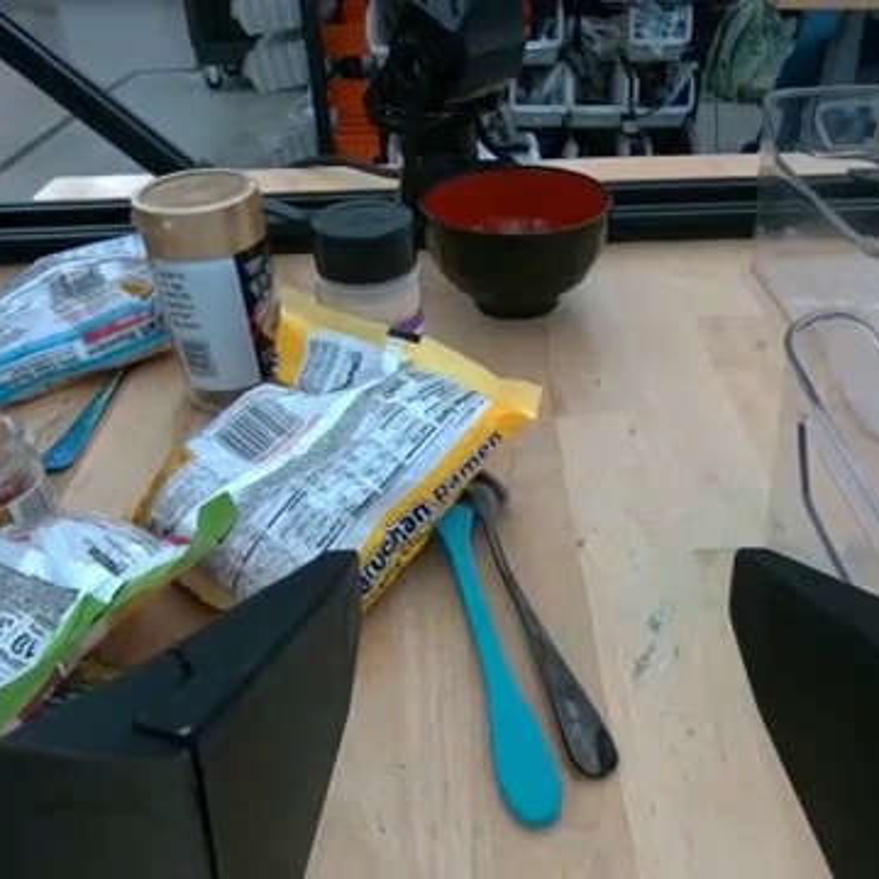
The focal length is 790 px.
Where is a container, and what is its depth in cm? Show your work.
Position in the image: (201, 206)
Opposite edges: (162, 301), (269, 267)
Span in pixels = √((269 − 162)² + (301 − 267)²) = 112 px
Actual span ≈ 5.3 cm
Depth = focal length × actual span / span in pixels = 790 × 5.3 / 112 = 37.4 cm
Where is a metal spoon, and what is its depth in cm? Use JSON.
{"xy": [587, 736], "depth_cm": 25.8}
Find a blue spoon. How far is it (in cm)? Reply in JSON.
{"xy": [521, 748], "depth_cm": 25.3}
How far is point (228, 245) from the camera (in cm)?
36.4
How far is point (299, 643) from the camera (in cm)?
7.9
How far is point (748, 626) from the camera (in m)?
0.102
